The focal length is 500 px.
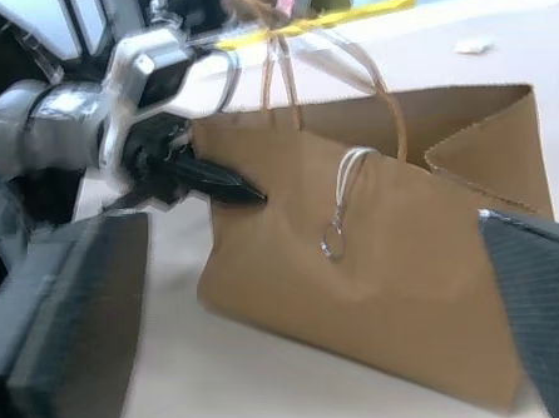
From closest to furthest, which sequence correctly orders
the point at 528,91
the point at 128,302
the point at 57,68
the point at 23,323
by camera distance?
the point at 23,323 → the point at 128,302 → the point at 528,91 → the point at 57,68

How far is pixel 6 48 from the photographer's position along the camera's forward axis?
2.684 ft

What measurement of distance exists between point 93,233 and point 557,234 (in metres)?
0.073

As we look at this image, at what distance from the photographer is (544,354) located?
8.2cm

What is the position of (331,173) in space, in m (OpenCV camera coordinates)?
(0.028, -0.019, 0.266)

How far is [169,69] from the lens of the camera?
0.981ft

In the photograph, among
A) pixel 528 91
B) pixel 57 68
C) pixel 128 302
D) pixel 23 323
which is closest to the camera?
pixel 23 323

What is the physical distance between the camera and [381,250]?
0.258m

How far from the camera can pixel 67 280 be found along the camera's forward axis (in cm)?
6.6

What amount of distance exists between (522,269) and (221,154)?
0.240 metres

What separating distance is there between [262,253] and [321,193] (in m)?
0.058

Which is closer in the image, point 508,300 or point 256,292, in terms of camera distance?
point 508,300

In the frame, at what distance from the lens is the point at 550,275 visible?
0.079 meters

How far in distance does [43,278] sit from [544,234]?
77mm

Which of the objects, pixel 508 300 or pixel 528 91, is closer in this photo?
pixel 508 300

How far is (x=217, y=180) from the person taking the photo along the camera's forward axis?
304mm

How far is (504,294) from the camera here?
0.095 metres

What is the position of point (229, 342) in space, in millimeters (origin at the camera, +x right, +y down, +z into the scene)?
(-31, 83, 315)

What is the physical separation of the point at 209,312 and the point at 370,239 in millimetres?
134

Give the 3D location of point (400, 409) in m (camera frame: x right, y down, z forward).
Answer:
(0.062, 0.103, 0.263)

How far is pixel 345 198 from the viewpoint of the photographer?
10.36 inches

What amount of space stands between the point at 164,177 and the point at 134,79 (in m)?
0.067

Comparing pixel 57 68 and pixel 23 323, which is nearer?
pixel 23 323
